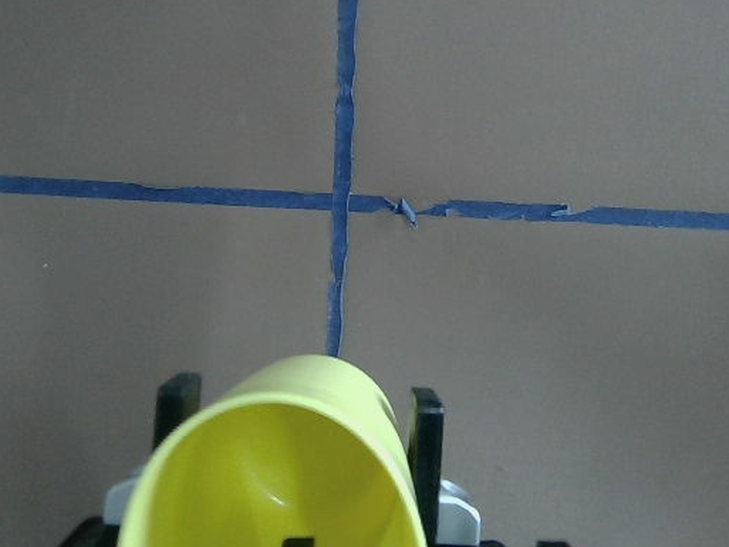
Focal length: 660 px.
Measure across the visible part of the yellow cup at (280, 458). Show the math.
Real size ≈ 6.8 cm
Edges: (152, 458), (404, 458)
Size in the image = 404 - 152 = 252 px
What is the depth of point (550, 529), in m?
0.416
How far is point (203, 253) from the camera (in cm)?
37.0
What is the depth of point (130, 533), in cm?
15.5
